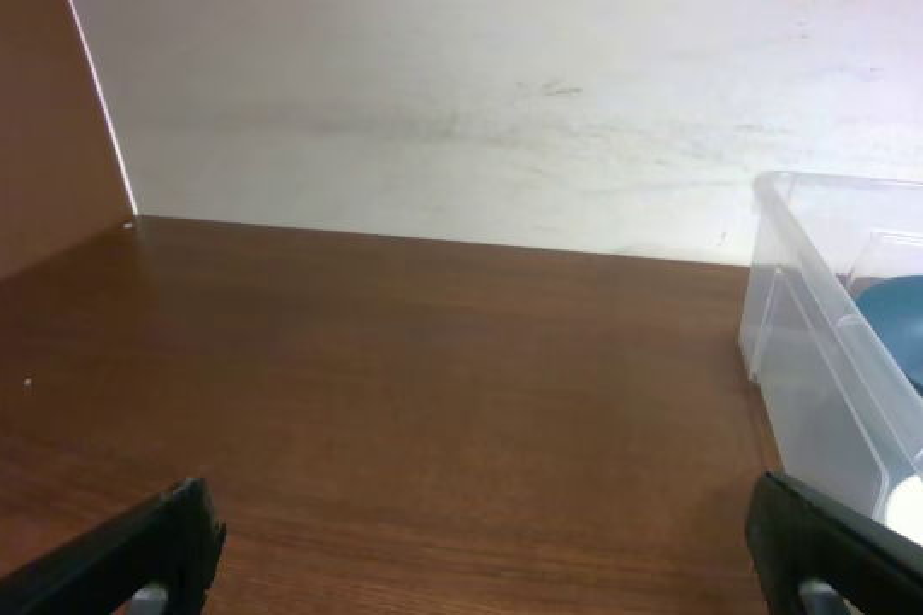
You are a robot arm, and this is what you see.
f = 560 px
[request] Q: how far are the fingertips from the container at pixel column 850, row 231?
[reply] 44.3 cm.
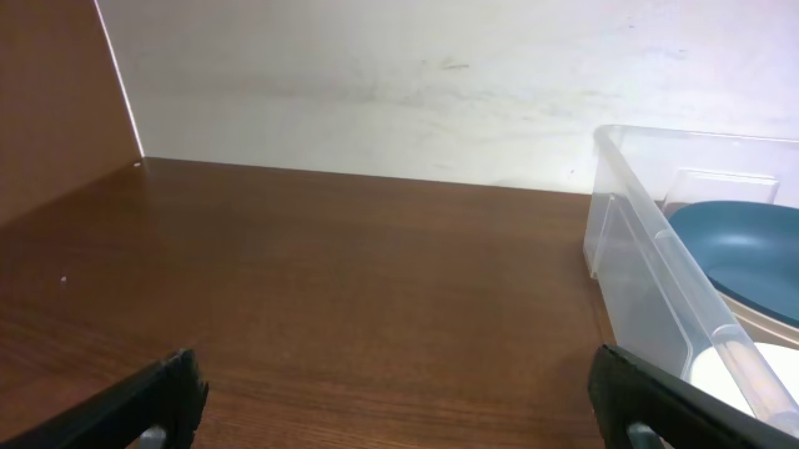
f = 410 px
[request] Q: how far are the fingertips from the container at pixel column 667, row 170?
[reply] 44.4 cm.
